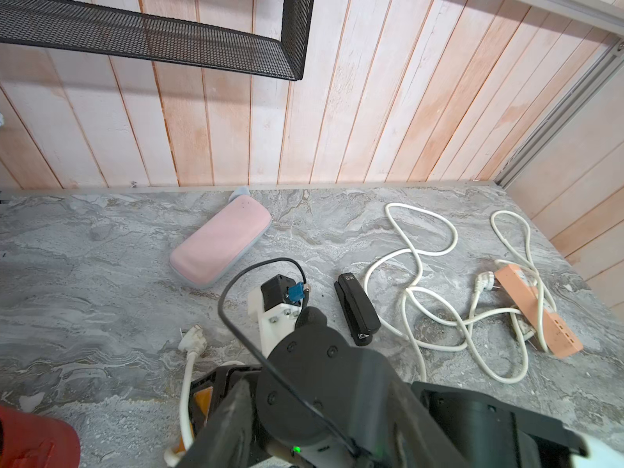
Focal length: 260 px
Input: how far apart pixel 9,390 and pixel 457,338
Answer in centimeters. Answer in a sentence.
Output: Pixel 457,338 lies at a distance from pixel 9,390 of about 58.2 cm.
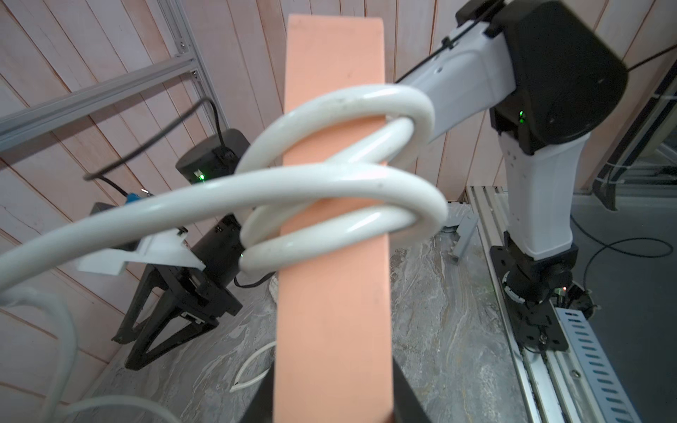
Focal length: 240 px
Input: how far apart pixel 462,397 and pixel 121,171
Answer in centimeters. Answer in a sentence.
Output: Pixel 121,171 lies at a distance from pixel 462,397 of about 72.3 cm.
